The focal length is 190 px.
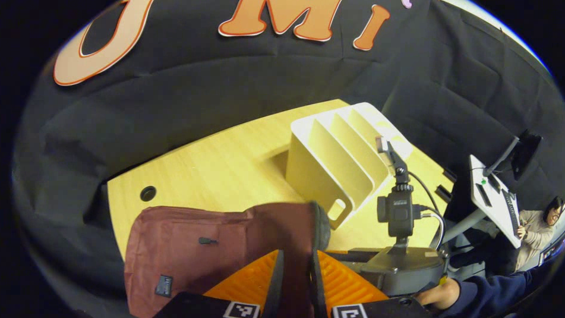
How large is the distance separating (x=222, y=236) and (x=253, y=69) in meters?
0.480

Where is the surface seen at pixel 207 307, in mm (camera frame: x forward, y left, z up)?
(49, 32, -65)

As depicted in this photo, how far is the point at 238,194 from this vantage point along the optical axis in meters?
0.486

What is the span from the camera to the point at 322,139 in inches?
18.46

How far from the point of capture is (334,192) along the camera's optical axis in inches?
15.02

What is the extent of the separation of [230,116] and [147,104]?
11.47 inches

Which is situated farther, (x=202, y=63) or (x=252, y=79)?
(x=252, y=79)

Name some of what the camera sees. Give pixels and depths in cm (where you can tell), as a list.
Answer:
- whole maroon schoolbag [195,259]: 28.1 cm
- seated person [536,226]
- monitor stand [504,156]
- pale wooden worktop [212,170]: 53.9 cm

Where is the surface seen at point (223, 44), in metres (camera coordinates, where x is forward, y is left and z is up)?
(0.363, 0.145, 0.315)

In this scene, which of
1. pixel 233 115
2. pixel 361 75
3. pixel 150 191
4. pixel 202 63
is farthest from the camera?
pixel 361 75

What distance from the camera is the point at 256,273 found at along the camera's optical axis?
0.301ft

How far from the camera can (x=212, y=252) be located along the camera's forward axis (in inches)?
11.85

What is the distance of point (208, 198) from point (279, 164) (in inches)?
9.45

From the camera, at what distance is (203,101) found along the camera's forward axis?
0.483 metres

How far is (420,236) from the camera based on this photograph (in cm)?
41.0

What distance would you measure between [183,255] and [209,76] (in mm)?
464

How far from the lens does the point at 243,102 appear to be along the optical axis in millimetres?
579
